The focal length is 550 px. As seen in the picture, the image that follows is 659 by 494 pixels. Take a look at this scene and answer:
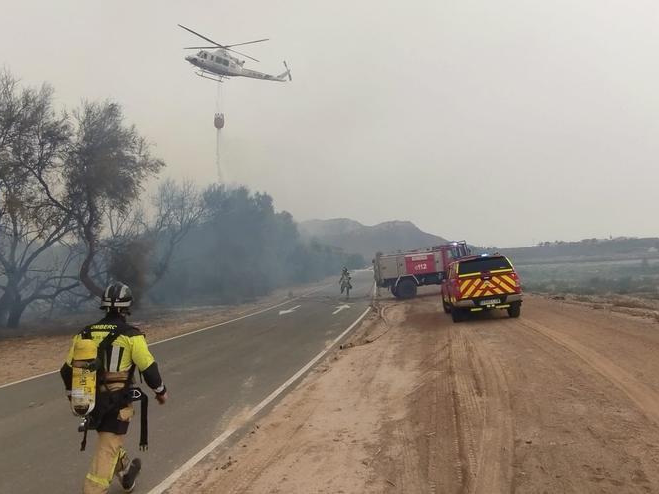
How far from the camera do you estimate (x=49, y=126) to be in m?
26.8

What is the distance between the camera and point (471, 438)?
228 inches

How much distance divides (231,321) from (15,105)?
14.8 metres

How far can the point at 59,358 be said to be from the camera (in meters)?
15.0

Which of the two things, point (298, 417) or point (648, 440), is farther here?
point (298, 417)

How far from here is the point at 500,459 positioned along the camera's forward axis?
203 inches

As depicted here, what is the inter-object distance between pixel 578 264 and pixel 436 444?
268ft

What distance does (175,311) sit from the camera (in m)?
35.6

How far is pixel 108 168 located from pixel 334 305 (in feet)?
45.4

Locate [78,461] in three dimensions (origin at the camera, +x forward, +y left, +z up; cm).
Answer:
(585, 272, -232)

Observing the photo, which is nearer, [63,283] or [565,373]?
[565,373]

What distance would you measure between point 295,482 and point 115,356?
199cm

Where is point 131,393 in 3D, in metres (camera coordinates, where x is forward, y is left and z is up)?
(4.35, 1.59, -1.17)

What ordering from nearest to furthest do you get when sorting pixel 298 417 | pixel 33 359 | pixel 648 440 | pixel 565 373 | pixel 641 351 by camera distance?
1. pixel 648 440
2. pixel 298 417
3. pixel 565 373
4. pixel 641 351
5. pixel 33 359

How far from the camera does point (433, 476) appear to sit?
4.89 meters

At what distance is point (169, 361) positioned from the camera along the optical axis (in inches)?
513

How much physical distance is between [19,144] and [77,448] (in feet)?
78.2

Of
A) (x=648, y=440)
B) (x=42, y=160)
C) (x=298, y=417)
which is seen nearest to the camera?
(x=648, y=440)

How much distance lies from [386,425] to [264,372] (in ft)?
15.9

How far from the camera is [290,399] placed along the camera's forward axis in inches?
331

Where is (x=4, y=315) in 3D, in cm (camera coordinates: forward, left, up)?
(2837, 1717, -365)

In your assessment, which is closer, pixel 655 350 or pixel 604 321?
pixel 655 350

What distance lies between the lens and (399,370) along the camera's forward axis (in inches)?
403
